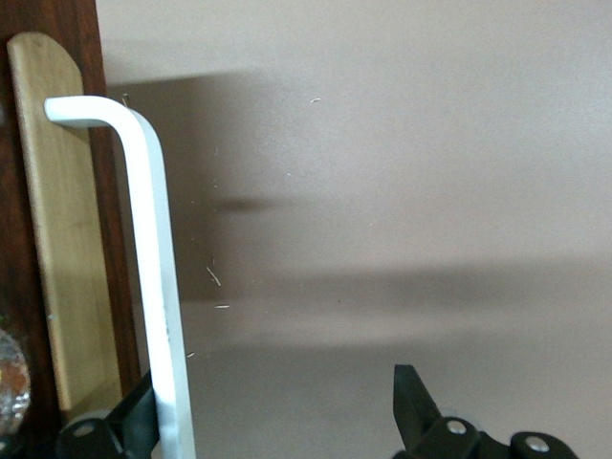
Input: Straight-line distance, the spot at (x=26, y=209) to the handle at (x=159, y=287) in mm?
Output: 51 millimetres
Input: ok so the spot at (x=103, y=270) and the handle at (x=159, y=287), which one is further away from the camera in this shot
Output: the spot at (x=103, y=270)
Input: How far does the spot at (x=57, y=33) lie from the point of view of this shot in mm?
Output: 139 millimetres
